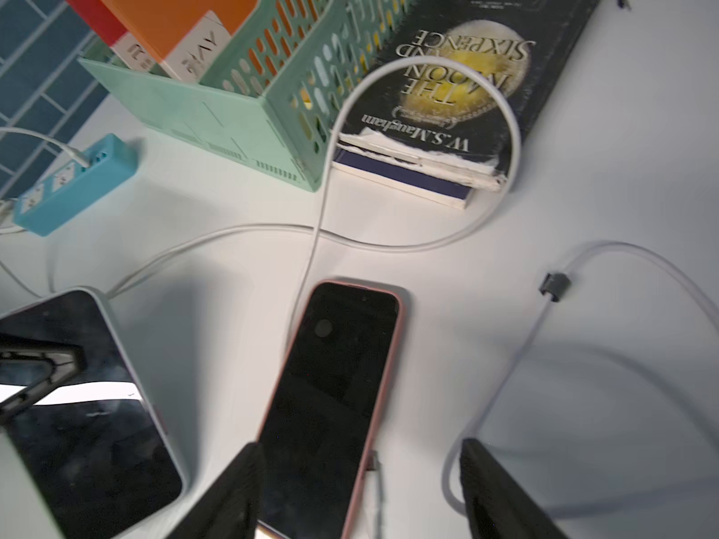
Tell which is farther away: the point at (637, 129) or the point at (45, 443). -> The point at (637, 129).
What distance is the point at (340, 378) from the camera at? Report lengths in inches. -> 7.6 in.
Depth reading at the point at (237, 19)? Report lengths in inches. -> 10.7 in.
camera to the point at (594, 168) distance pls
Report lengths in inches. -> 8.5 in.
Let me know the depth of the point at (680, 511). Report lengths in inches. -> 5.5 in.
What depth would a depth sensor at the camera report for the point at (587, 420)? Report lengths in inches. -> 6.3 in.
distance the point at (594, 168) and the point at (587, 420)
Report lengths in inches. -> 6.1 in.
